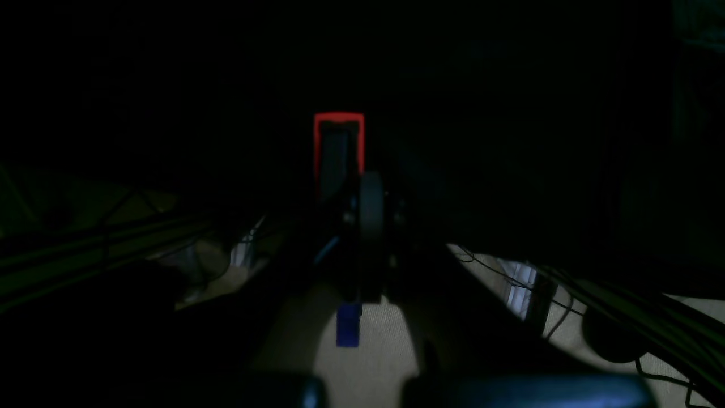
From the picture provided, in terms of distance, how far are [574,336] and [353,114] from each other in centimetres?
108.8

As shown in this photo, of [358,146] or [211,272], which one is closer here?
[358,146]

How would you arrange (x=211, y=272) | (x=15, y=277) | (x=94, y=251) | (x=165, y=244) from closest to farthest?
(x=15, y=277) → (x=94, y=251) → (x=165, y=244) → (x=211, y=272)

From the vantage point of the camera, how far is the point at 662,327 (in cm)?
43.6

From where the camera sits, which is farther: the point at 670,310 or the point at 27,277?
the point at 670,310

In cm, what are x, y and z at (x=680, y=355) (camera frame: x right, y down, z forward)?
(42.2, 20.0, 40.6)

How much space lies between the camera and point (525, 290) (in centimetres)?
87.8

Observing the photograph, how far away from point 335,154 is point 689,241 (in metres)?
0.207

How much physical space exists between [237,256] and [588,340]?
108.9cm

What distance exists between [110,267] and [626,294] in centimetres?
79.8

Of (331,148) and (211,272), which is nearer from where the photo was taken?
(331,148)

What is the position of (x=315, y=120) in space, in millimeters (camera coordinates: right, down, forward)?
(-30, -48, 173)

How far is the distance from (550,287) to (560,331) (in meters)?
0.178

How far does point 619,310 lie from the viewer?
502 millimetres

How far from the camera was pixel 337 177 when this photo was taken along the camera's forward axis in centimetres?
15.0

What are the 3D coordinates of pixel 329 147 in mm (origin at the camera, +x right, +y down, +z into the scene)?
(-19, -30, 154)

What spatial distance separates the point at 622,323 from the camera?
0.499 metres

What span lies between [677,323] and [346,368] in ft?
2.877

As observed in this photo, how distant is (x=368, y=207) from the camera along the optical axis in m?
0.097

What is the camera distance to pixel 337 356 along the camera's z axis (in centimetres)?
103.0

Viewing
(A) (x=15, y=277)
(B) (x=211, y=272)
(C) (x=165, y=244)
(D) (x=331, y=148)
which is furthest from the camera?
(B) (x=211, y=272)

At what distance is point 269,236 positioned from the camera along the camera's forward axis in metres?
0.889

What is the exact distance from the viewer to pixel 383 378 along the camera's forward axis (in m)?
1.019
